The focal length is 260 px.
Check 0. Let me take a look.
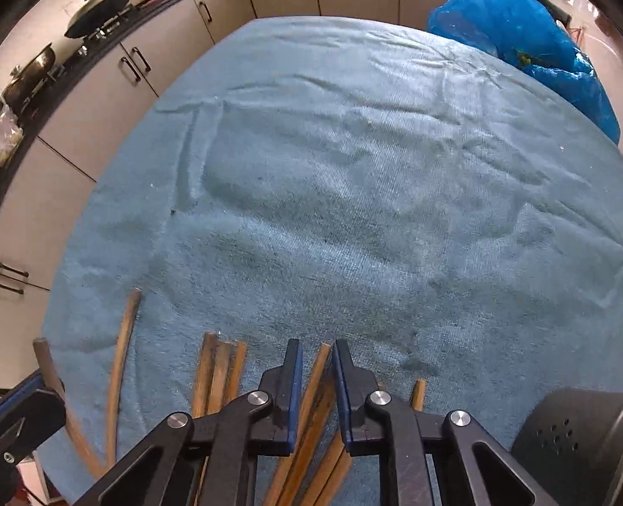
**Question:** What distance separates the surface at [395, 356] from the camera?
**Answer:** Roughly 11.8 centimetres.

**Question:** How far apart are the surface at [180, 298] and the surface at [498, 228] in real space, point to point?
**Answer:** Roughly 20.0 centimetres.

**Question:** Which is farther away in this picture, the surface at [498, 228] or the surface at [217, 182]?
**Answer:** The surface at [217, 182].

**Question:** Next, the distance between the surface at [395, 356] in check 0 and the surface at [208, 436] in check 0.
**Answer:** Roughly 9.4 centimetres.

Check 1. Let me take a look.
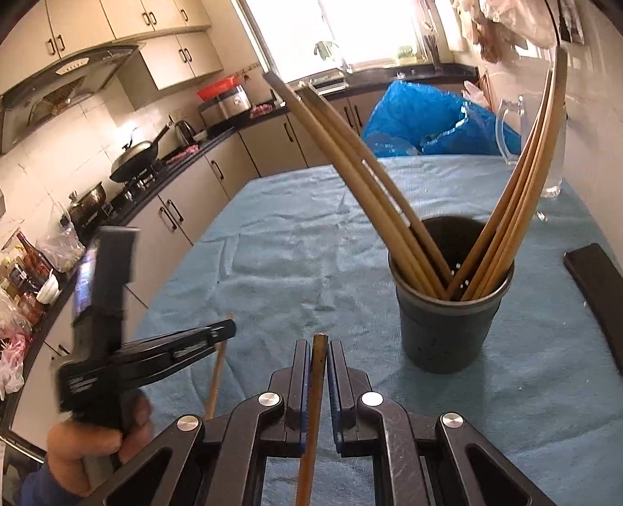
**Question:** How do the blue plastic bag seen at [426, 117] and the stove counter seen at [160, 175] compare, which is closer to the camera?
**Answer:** The blue plastic bag.

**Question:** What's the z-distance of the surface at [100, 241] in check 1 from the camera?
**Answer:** Roughly 12.1 centimetres.

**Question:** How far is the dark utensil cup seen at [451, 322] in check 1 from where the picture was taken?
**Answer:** Roughly 12.7 centimetres.

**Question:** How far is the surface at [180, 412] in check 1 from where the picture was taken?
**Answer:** Roughly 21.8 centimetres.

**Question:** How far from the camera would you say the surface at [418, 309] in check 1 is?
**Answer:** Roughly 13.5 centimetres.

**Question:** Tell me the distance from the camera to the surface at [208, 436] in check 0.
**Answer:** Roughly 5.9 centimetres.

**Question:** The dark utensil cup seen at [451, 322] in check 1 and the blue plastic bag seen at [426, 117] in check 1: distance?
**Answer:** Roughly 70.8 centimetres.

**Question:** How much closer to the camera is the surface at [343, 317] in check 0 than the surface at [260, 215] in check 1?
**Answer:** 35.3 centimetres.

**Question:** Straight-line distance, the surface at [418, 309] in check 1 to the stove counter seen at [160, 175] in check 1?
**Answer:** Roughly 135.8 centimetres.

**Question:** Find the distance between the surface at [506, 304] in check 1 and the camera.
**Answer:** Roughly 19.7 centimetres.

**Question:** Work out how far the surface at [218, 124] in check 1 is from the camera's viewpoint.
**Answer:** Roughly 148.2 centimetres.

